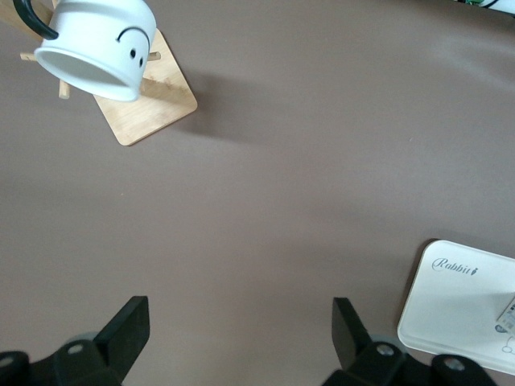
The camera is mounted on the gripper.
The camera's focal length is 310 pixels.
Quick one: gripper-relative move to the cup, all three components in meters? Tell me briefly.
=> 0.128 m left, 0.188 m up and 0.120 m forward, gripper frame.
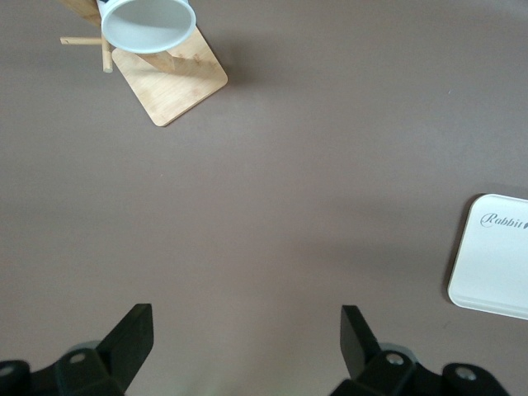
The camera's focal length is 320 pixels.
Quick one: gripper-relative move to the cup, all three components in meters? Tell me briefly.
=> 0.115 m left, 0.230 m up and 0.185 m forward, gripper frame.
